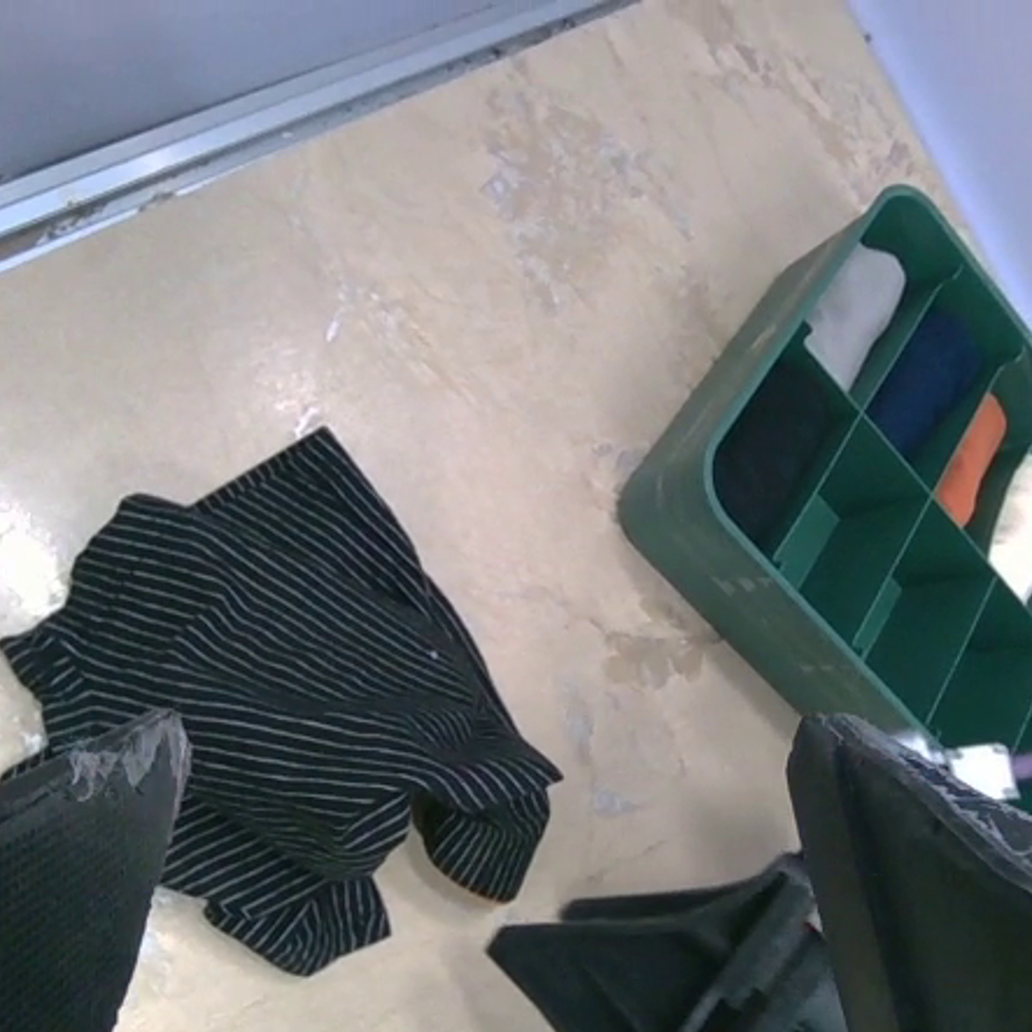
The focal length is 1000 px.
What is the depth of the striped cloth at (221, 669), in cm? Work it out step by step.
Actual size ≈ 19.3 cm
Edges: (119, 511), (388, 928)
Apparent size = √((388 - 119)² + (928 - 511)²) = 496 px
Depth = focal length × actual size / apparent size = 1000 × 19.3 / 496 = 38.9 cm
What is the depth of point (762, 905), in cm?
32.9
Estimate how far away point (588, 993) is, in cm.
35.2
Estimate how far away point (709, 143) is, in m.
0.56
